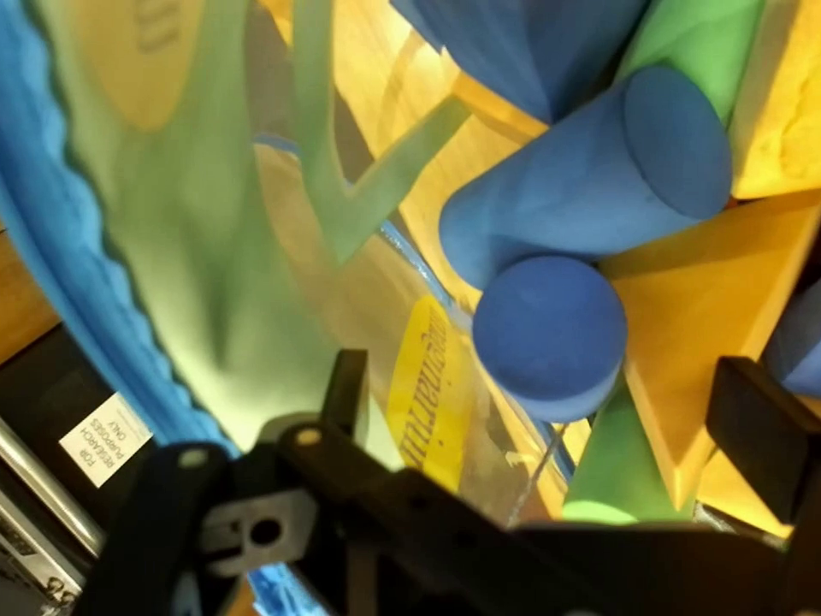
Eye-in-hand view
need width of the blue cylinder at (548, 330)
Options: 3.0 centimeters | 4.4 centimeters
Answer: 4.4 centimeters
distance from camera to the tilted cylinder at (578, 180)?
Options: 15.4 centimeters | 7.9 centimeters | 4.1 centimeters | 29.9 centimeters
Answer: 15.4 centimeters
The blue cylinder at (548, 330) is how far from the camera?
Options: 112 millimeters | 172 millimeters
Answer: 172 millimeters
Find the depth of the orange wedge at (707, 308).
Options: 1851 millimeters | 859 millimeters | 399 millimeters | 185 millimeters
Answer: 185 millimeters
